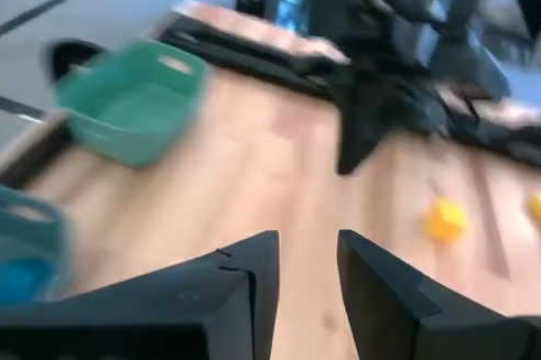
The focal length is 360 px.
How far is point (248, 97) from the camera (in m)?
0.494
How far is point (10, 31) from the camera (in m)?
1.880
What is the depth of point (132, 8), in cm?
229.6
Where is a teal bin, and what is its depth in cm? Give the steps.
Location: (131, 97)
Edge pixels: (77, 139), (201, 59)
Size in the image = sqrt((201 - 77)^2 + (139 - 59)^2) = 148 px
Real size ≈ 16.6 cm
Depth = focal length * real size / size in the image = 360 * 16.6 / 148 = 40.4 cm
